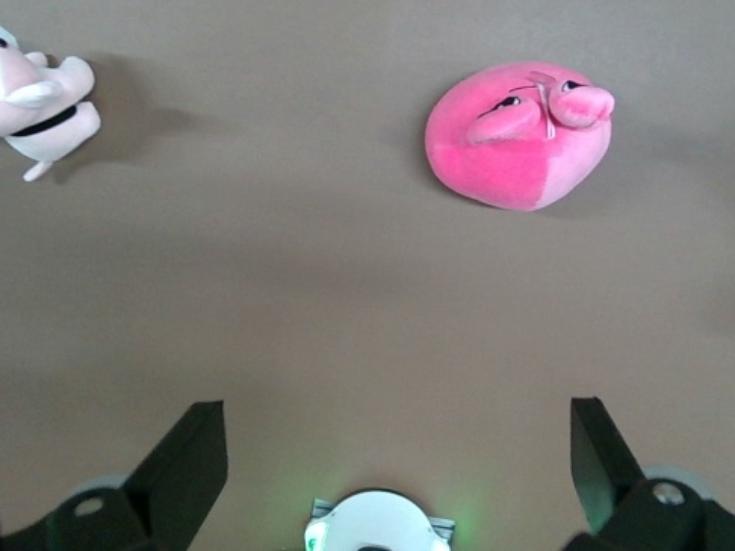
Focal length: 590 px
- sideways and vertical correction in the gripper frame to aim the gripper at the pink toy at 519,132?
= Right: 8.4 cm and up: 7.3 cm.
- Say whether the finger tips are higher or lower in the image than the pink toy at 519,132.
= Lower.
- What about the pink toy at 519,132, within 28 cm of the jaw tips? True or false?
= False.
